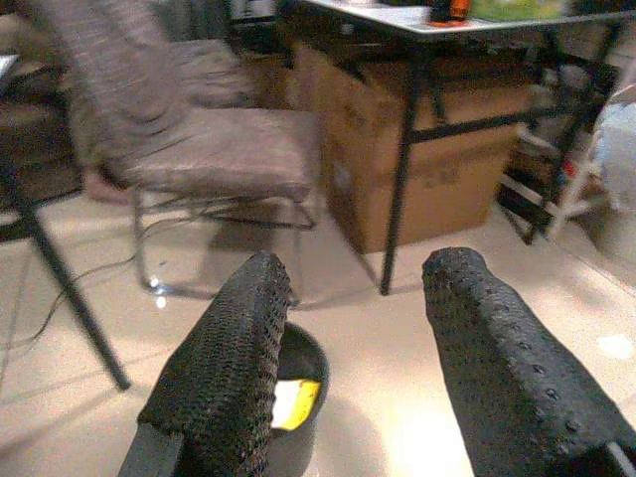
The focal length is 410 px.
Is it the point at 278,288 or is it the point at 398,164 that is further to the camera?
the point at 398,164

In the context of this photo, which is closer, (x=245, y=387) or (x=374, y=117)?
(x=245, y=387)

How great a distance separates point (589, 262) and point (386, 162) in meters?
0.705

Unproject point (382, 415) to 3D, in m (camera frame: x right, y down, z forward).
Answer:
(0.124, 0.369, 0.851)

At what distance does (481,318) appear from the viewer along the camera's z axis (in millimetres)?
69

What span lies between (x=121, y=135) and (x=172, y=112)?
0.190 metres

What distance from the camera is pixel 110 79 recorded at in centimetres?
81.6

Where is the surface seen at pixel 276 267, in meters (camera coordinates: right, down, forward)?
(-0.010, 0.006, 0.090)

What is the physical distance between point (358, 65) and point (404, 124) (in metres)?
0.296

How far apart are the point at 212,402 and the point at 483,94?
1.077m

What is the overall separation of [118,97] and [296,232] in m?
0.469

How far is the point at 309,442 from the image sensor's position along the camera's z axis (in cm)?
70.4

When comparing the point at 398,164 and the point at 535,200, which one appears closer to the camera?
the point at 398,164

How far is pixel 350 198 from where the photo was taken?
47.03 inches

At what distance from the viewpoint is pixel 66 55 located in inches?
28.95

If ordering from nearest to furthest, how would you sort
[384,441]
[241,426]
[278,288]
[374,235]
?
[241,426] → [278,288] → [384,441] → [374,235]

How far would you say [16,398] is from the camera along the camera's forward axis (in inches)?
33.81

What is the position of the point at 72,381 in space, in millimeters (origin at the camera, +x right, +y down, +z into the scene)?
(-554, 310, 888)

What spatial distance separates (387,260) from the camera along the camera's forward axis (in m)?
1.025

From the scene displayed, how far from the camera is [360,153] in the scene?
1.078m

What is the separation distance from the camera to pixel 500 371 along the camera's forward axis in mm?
62

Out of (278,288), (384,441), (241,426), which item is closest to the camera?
(241,426)

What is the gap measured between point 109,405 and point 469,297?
972mm
